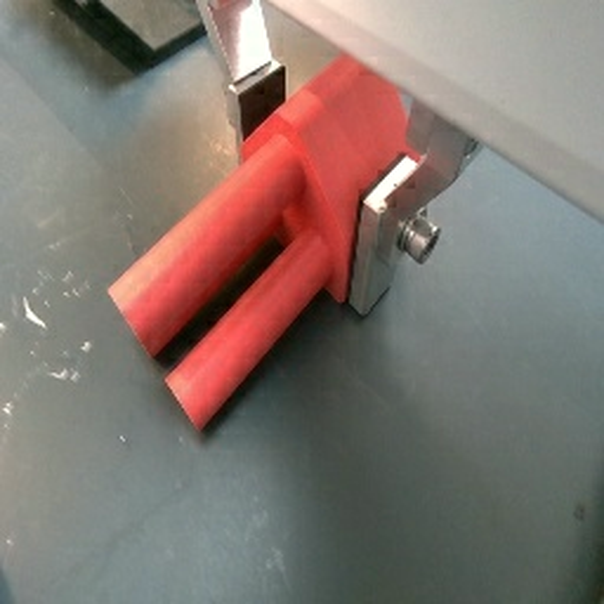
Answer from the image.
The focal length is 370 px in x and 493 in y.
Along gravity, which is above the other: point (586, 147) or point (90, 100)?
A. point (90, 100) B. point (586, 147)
B.
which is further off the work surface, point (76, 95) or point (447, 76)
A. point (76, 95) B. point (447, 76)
B.
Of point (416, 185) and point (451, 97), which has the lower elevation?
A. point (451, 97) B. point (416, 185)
B.
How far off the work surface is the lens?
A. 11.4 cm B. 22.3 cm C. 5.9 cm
A.
